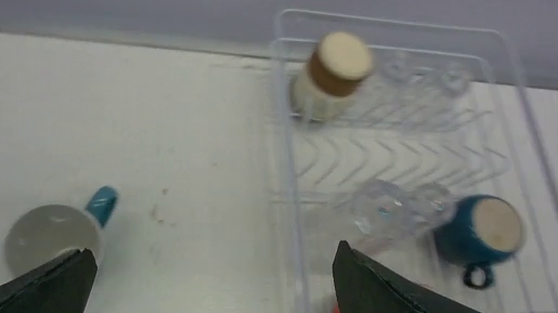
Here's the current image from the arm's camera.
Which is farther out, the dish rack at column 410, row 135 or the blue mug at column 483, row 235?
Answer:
It would be the dish rack.
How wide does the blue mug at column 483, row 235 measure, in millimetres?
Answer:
About 70 millimetres.
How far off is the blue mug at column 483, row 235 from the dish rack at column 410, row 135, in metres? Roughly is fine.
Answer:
0.18 metres
